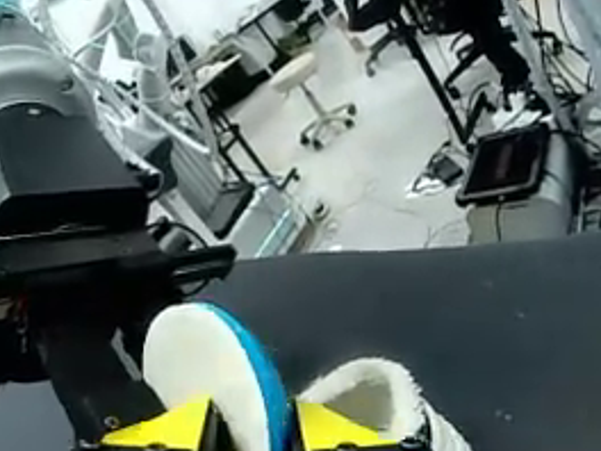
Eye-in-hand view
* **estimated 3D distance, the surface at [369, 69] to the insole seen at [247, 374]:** 139 in
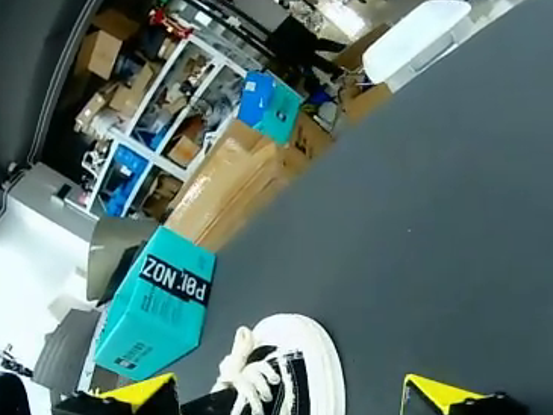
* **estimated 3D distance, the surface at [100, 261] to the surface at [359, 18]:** 160 in
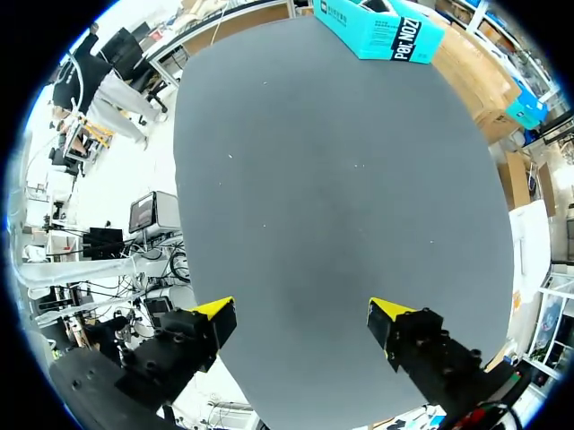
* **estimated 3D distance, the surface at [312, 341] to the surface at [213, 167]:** 13 in
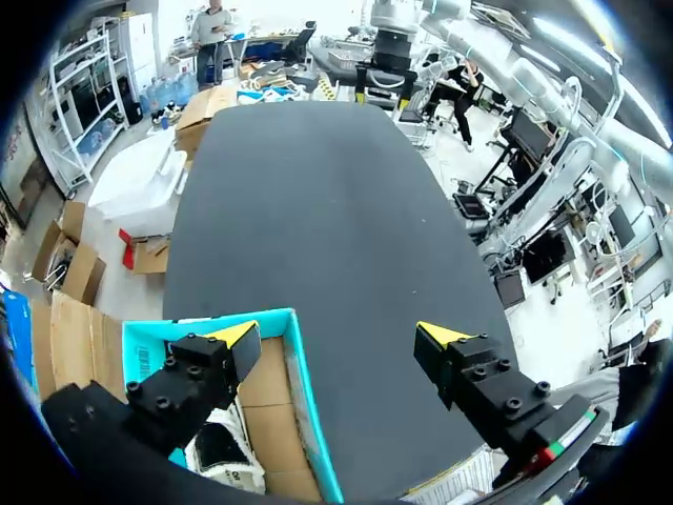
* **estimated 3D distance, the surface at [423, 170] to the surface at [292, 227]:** 17 in
